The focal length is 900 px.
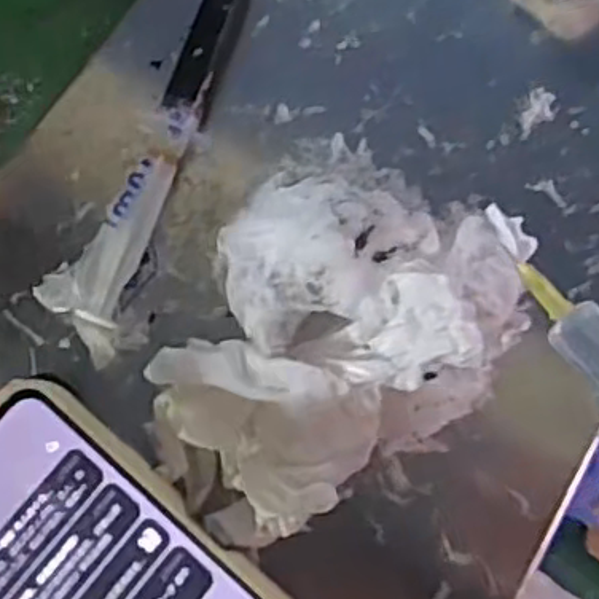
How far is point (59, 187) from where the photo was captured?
342 mm

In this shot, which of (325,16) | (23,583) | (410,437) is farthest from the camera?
(325,16)

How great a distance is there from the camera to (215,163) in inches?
13.42

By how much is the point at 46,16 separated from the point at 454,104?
0.615 feet

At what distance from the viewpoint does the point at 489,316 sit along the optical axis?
0.31 metres

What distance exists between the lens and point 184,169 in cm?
33.7

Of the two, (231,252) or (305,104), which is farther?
(305,104)

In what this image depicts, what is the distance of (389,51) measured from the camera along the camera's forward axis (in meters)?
0.36

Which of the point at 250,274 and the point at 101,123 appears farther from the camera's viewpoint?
the point at 101,123

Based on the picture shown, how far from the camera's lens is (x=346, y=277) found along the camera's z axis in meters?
0.29

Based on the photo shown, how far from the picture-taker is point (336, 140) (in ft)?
1.13

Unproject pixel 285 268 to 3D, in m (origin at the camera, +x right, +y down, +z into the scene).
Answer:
(-0.005, -0.011, 0.296)

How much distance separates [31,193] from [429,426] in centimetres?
17.0

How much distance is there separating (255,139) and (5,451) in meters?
0.14

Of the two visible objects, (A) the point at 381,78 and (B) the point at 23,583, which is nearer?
(B) the point at 23,583

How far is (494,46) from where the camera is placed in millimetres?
360

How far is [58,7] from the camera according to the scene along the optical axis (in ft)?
1.29

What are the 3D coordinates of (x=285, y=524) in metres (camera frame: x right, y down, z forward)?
(-0.005, 0.069, 0.304)

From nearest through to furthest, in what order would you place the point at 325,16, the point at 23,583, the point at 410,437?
1. the point at 23,583
2. the point at 410,437
3. the point at 325,16

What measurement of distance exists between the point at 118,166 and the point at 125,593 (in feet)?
0.49

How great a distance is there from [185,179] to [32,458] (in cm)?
11.1

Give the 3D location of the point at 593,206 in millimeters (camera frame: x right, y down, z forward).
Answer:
(112, -37, 349)

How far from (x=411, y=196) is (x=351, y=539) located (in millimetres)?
126
